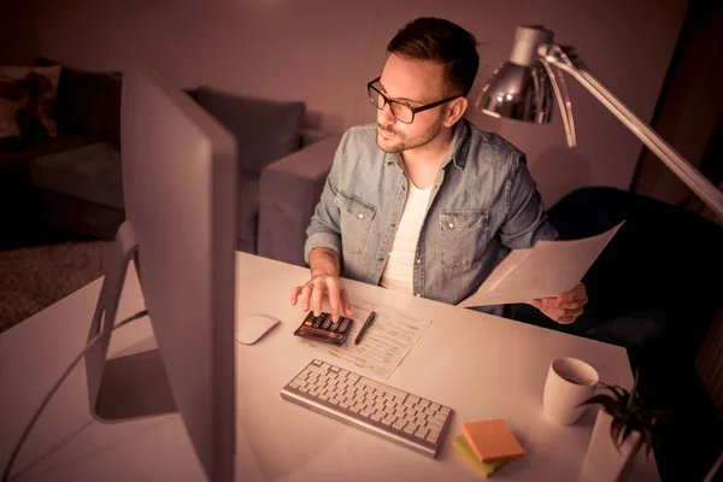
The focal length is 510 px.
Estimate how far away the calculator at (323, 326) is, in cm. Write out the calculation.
Opposite edges: (301, 322), (349, 332)
Real size ≈ 10.0 cm
Size in the image = sqrt((349 - 301)^2 + (332 - 322)^2) = 49 px
Distance from the camera = focal length * real size / size in the image = 510 * 10.0 / 49 = 104.1 cm
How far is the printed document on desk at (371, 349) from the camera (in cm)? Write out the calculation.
Opposite edges: (300, 341), (429, 322)
Real size ≈ 26.9 cm
Size in the image = sqrt((429 - 300)^2 + (341 - 322)^2) = 130 px
Distance from the camera = focal length * real size / size in the image = 510 * 26.9 / 130 = 105.5 cm
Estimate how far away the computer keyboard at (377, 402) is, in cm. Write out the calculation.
Opposite edges: (296, 375), (445, 434)
Real size ≈ 27.1 cm
Size in the image = sqrt((445 - 296)^2 + (434 - 375)^2) = 160 px
Distance from the camera = focal length * real size / size in the image = 510 * 27.1 / 160 = 86.4 cm
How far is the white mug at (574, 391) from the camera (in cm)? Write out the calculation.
Opposite edges: (569, 357), (569, 425)
Real size ≈ 11.9 cm
Size in the image = 425 - 357 = 68 px
Distance from the camera = focal length * real size / size in the image = 510 * 11.9 / 68 = 89.2 cm
